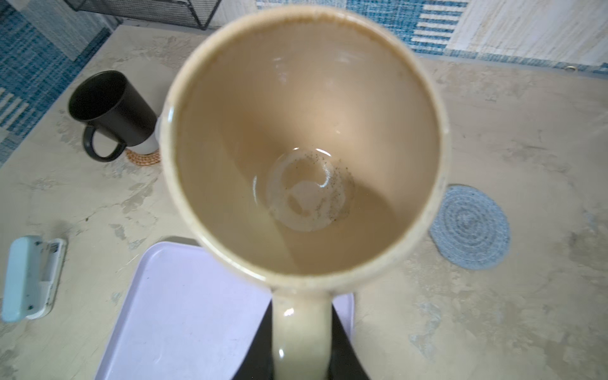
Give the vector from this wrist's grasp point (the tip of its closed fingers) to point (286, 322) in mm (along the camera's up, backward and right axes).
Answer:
(15, 34, -3)

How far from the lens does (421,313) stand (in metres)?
0.267

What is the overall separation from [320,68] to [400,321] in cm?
29.6

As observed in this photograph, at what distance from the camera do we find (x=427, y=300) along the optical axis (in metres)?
0.272

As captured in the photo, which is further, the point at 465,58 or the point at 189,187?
the point at 465,58

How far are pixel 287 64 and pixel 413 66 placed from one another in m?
0.043

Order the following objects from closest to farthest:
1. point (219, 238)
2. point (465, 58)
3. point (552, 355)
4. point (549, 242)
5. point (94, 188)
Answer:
point (219, 238)
point (552, 355)
point (549, 242)
point (94, 188)
point (465, 58)

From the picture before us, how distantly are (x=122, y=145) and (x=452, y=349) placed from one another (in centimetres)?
53.6

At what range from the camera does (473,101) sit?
0.374m

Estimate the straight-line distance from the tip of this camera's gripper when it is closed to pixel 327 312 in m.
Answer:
0.037

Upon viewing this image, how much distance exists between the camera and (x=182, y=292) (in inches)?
11.83

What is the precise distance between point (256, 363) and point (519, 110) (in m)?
0.512

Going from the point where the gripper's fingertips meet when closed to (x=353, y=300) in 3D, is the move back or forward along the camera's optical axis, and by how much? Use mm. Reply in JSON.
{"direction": "forward", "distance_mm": 174}

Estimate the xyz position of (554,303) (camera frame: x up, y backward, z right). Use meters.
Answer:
(-0.132, -0.259, 0.308)

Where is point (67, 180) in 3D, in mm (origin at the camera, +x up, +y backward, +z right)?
(11, -395, -430)

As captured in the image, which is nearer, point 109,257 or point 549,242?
point 549,242

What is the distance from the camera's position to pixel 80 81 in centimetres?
49.7

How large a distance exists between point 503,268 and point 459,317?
0.086m

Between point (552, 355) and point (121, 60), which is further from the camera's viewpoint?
point (121, 60)

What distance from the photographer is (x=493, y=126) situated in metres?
0.353

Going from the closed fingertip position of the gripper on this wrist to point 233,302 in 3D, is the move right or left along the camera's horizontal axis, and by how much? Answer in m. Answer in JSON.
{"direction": "left", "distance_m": 0.089}

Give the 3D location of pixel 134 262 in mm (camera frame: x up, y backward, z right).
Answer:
(-108, -326, -253)

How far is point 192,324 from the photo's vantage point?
0.932ft

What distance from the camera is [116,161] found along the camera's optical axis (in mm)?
400

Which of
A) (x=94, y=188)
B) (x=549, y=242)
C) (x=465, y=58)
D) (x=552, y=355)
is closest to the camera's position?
(x=552, y=355)

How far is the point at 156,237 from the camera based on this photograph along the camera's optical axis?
13.27 inches

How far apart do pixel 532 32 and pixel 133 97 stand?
673mm
